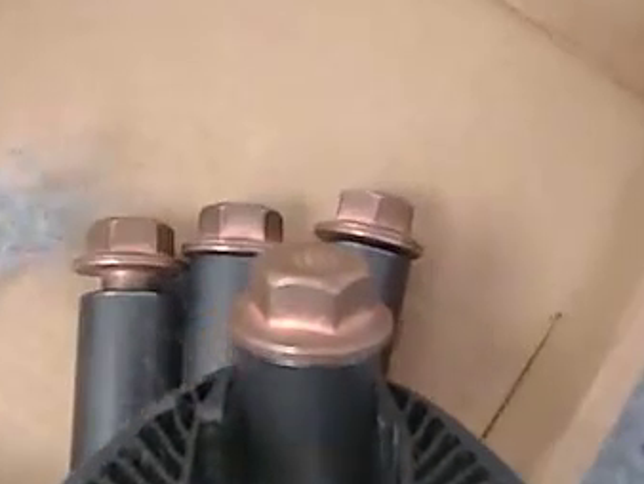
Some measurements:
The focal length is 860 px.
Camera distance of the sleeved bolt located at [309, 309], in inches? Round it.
Maybe 4 in.
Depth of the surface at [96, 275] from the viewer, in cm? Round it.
The camera is 17 cm from the surface at [96, 275].
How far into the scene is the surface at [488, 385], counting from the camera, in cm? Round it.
Around 17 cm.
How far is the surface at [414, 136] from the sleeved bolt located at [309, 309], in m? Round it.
They're about 0.08 m apart.
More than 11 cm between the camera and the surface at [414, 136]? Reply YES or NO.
YES
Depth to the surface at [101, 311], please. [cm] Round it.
Roughly 16 cm.
